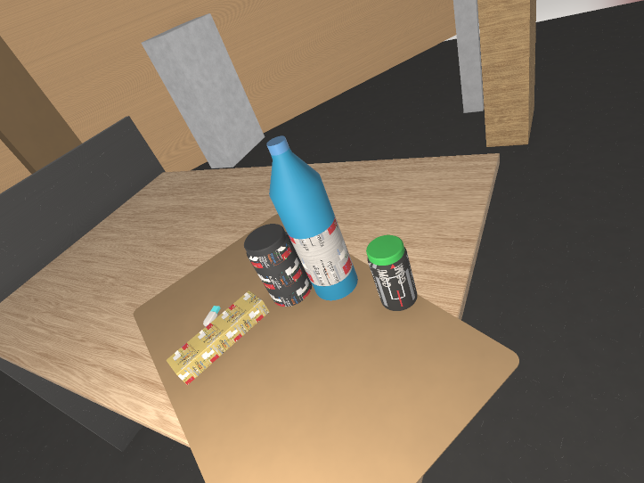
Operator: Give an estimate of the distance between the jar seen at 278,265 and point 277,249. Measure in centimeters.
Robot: about 3.1 cm
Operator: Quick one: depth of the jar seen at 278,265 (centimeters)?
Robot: about 67.7 cm
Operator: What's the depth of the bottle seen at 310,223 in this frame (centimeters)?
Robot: about 61.2 cm
